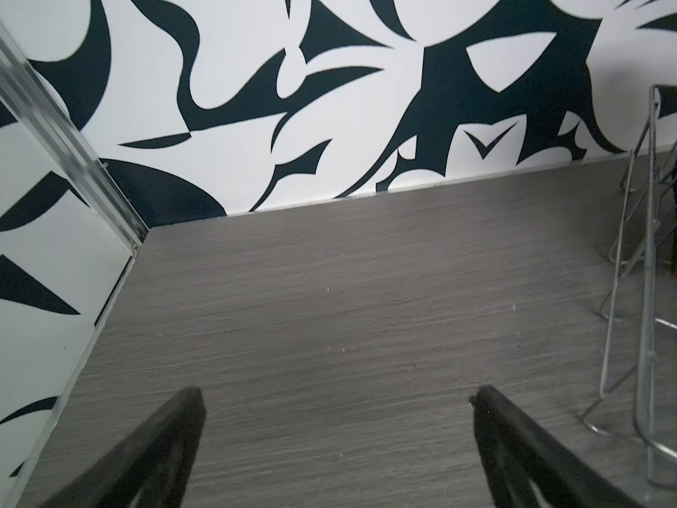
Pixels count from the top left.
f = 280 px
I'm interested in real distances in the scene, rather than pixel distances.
Input: how far apart pixel (158,460) and pixel (37,476)
Output: 30.0 cm.
Input: Say the depth of pixel (144,307).
Output: 34.7 cm.
Input: What's the camera depth reading for pixel (490,439)?
Output: 8.7 cm.
Input: Depth estimate for pixel (158,460), please.
Output: 7.6 cm.
Input: Depth comparison between pixel (413,280) and pixel (75,203): which is farther?
Output: Pixel (75,203).
Input: How far away from the viewer does pixel (513,143) sit?
Output: 46.2 cm.
Input: Compute the depth of pixel (37,476) in camera coordinates.
Output: 24.7 cm.
